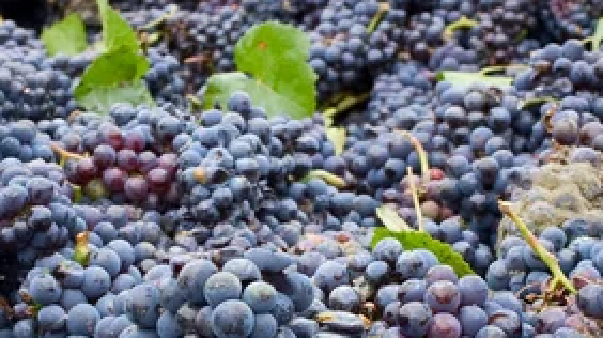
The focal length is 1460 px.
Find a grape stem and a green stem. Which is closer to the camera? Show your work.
Grape stem: pixel (539, 249), depth ≈ 45.9 cm
Green stem: pixel (413, 182), depth ≈ 53.0 cm
Compare the depths: 45.9 < 53.0
Closer: grape stem
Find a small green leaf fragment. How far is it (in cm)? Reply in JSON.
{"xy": [112, 60], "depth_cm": 59.0}
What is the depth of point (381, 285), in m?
0.447
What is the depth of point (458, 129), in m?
0.547
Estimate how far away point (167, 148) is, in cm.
51.6
